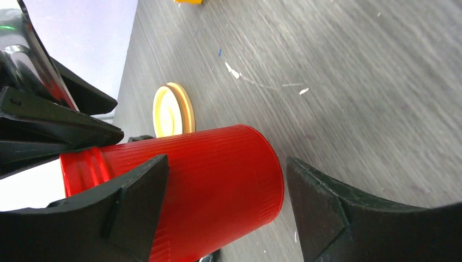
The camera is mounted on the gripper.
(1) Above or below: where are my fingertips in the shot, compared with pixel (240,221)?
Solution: above
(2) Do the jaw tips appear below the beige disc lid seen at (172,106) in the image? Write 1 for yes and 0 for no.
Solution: 1
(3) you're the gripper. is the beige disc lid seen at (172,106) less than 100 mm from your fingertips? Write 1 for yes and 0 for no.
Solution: 0
